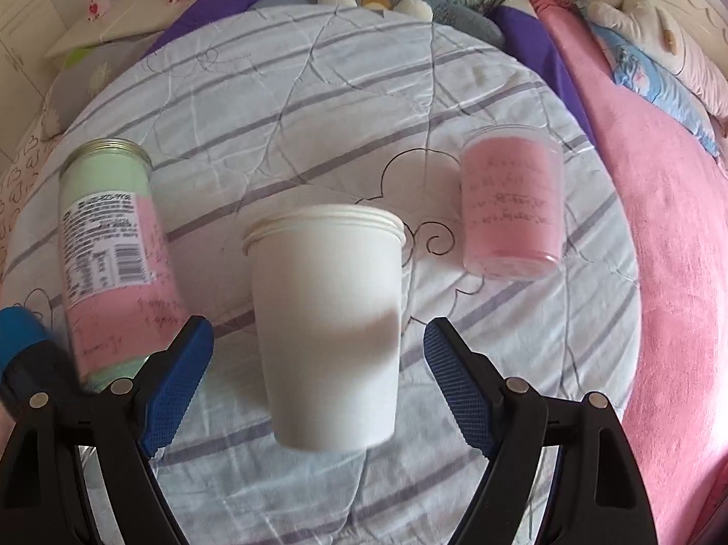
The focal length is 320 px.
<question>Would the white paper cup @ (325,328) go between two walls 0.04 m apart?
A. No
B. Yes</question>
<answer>A. No</answer>
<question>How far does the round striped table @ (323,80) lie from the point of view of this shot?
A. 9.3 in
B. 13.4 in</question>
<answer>A. 9.3 in</answer>
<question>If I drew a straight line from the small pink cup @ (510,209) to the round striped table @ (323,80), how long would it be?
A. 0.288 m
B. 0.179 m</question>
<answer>B. 0.179 m</answer>
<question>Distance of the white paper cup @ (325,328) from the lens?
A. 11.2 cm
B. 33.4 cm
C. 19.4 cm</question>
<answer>A. 11.2 cm</answer>
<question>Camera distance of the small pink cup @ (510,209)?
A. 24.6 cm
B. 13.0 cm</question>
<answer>B. 13.0 cm</answer>
